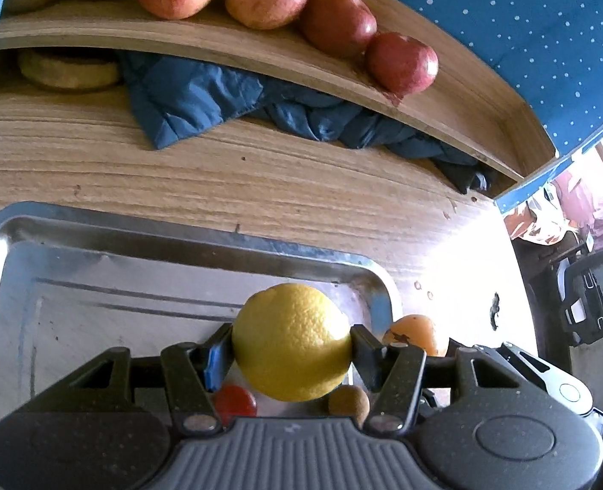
For this image, determine the depth of pixel column 274, row 206. Answer in m. 0.24
0.1 metres — is pixel column 297, row 412 closer than that to the camera? True or false? False.
Distance from camera: which is greater, pixel column 222, row 68 or pixel column 368, row 173? pixel column 368, row 173
Guess how far pixel column 74, row 95 is from the lens. Answer in m. 0.19
Work out how far pixel column 393, row 298 is from the camera's viewpoint. Answer in m. 0.24
Pixel column 423, row 228 is how far from the camera? Answer in m. 0.31
What's the length of the vector from pixel column 222, row 68 to pixel column 297, row 412? Answer in m. 0.25
